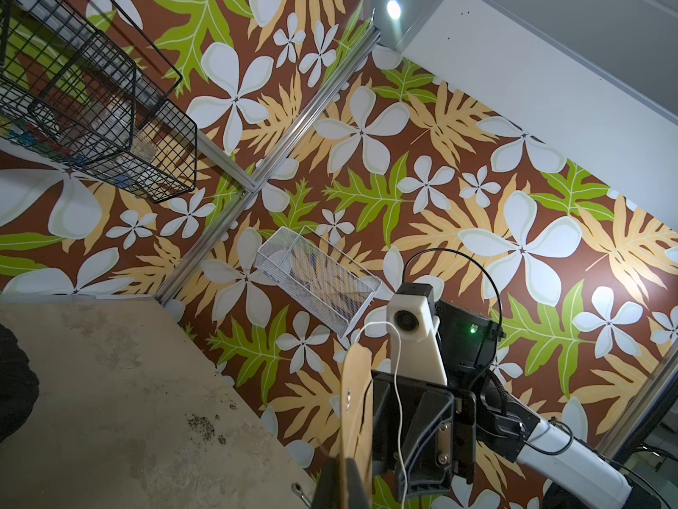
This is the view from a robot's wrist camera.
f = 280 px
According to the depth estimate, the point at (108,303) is 609 millimetres from the camera.
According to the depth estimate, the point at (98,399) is 431 millimetres from the camera.
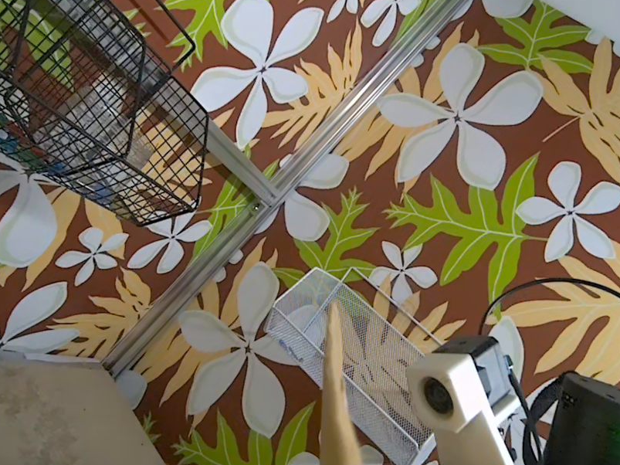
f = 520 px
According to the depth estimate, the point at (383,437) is 622 millimetres from the camera.
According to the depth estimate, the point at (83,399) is 734 millimetres from the camera.
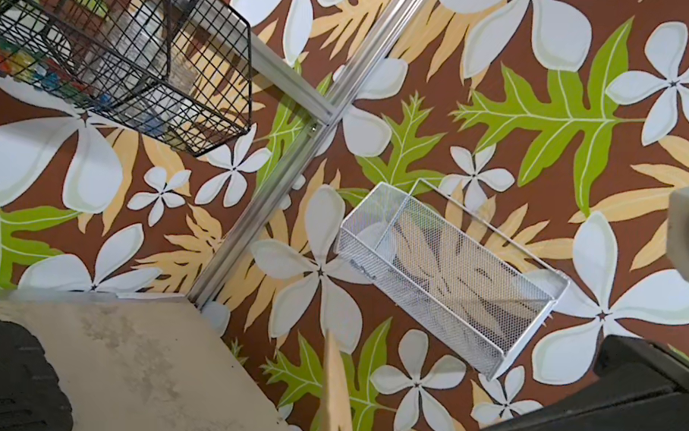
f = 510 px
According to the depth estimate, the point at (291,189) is 863 millimetres from the camera.
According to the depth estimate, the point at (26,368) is 393 millimetres from the camera.
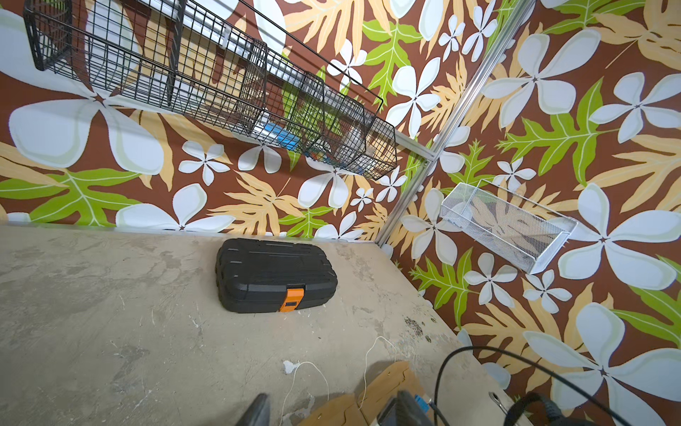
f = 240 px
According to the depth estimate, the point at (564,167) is 592 millimetres from the camera.
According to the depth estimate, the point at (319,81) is 487 millimetres from the camera.
